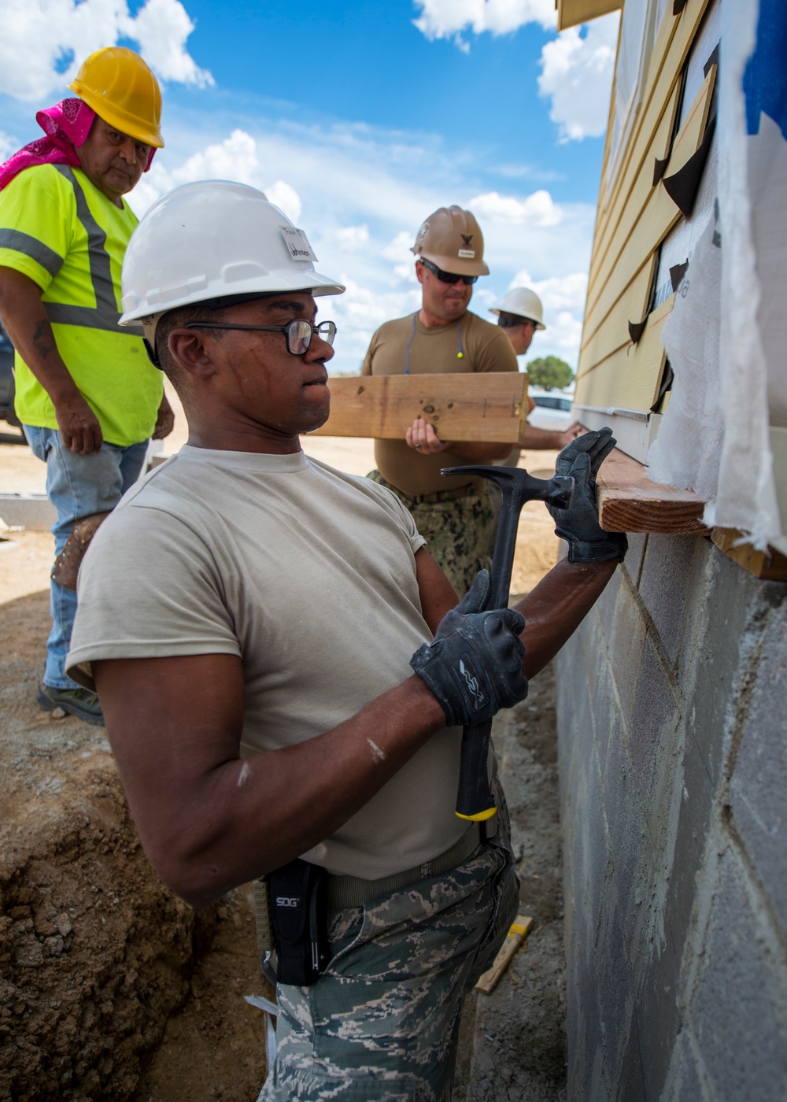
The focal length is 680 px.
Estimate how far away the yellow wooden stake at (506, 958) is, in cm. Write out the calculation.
Edges: (527, 916), (482, 992)
Real size: about 35.2 cm
Size in the image = sqrt((527 - 482)^2 + (992 - 916)^2) = 88 px
Distance = focal length * real size / size in the image = 680 * 35.2 / 88 = 272.0 cm
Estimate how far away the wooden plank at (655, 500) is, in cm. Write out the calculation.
Edges: (597, 501), (703, 501)
Real size: about 15.5 cm
Size in the image = 703 - 597 = 106 px
Distance = focal length * real size / size in the image = 680 * 15.5 / 106 = 99.4 cm
